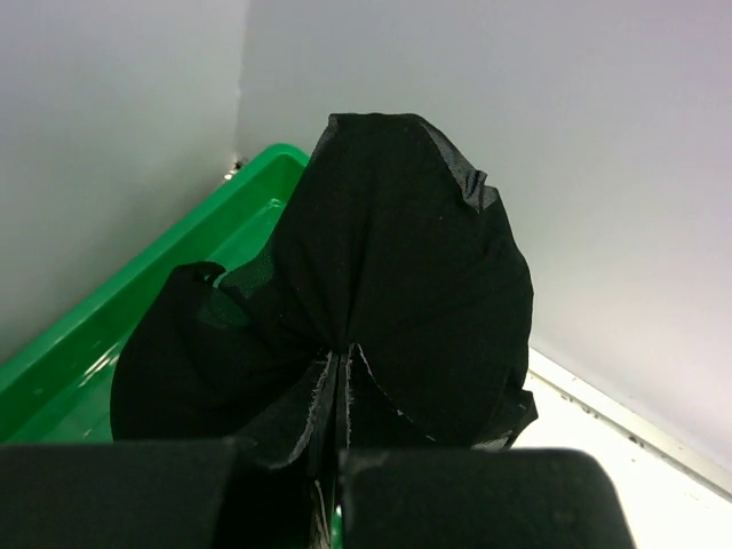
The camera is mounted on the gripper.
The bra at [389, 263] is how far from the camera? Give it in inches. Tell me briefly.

Roughly 5.5 in from the viewpoint.

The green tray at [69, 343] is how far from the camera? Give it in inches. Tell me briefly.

Roughly 10.0 in from the viewpoint.

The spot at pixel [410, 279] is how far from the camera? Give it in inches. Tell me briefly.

Roughly 5.6 in from the viewpoint.

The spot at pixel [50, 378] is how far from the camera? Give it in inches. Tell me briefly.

Roughly 10.2 in from the viewpoint.

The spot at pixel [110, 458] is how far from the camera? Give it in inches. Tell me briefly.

Roughly 1.3 in from the viewpoint.

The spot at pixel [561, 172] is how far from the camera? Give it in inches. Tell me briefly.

Roughly 10.7 in from the viewpoint.

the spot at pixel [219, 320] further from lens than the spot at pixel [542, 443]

No

